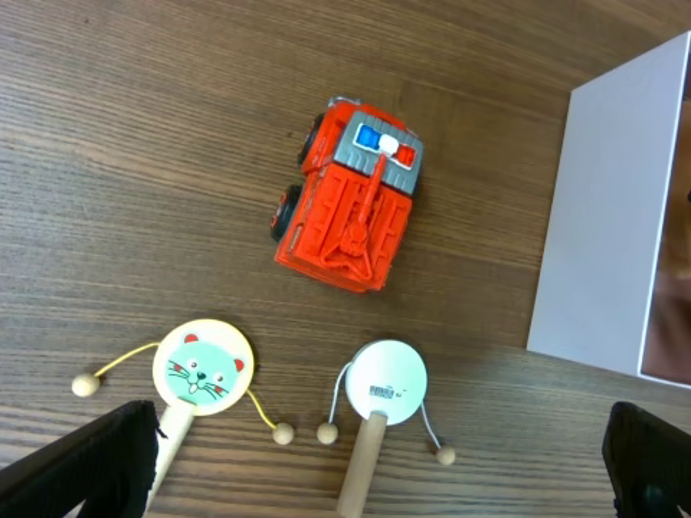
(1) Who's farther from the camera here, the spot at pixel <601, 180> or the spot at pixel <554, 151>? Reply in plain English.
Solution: That would be the spot at pixel <554, 151>.
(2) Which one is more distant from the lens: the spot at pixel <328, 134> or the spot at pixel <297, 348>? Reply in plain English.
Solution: I'd go with the spot at pixel <297, 348>.
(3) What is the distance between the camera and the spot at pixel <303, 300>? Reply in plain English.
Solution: The camera is 27.4 cm from the spot at pixel <303, 300>.
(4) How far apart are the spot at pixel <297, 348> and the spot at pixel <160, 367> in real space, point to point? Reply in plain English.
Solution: Approximately 7.2 cm.
